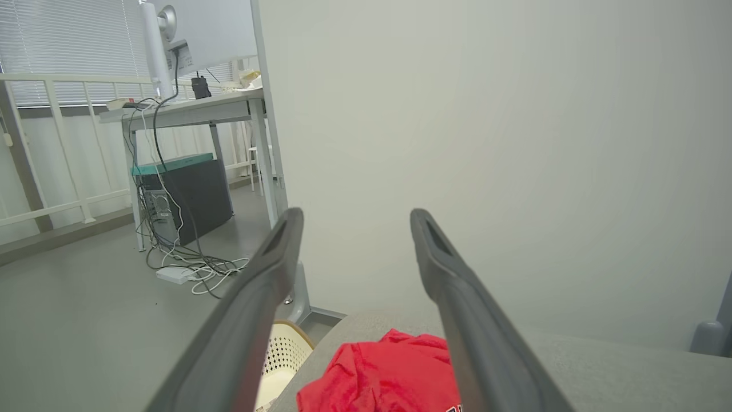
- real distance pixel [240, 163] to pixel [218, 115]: 2626 mm
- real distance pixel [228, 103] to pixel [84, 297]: 1175 mm
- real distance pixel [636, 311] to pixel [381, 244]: 557 mm
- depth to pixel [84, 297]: 1242 mm
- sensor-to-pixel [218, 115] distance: 1085 mm
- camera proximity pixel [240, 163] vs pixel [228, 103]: pixel [228, 103]
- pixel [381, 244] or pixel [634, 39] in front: pixel [634, 39]
